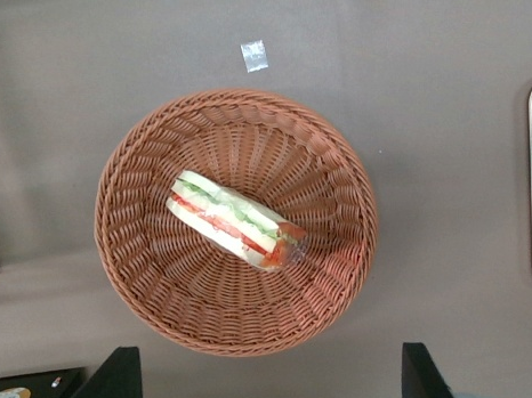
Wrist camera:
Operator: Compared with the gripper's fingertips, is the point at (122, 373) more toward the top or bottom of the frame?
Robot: bottom
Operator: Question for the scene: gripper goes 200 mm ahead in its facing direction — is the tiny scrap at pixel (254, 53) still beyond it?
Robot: yes
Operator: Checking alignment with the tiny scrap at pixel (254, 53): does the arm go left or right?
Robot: left
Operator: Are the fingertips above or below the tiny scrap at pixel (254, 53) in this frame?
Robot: below
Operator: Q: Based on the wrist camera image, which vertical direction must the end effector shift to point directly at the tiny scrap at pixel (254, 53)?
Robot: up
